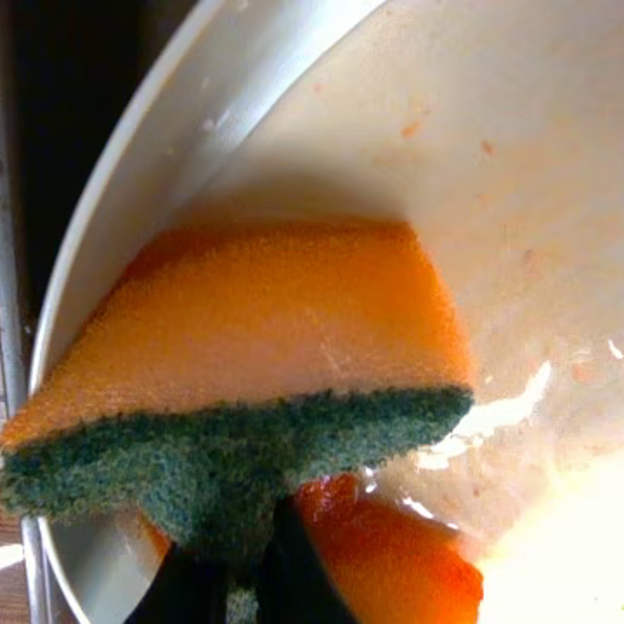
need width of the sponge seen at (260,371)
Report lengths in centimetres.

3.7 centimetres

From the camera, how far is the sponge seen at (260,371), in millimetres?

65 millimetres

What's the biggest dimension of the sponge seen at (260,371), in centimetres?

6.0 centimetres

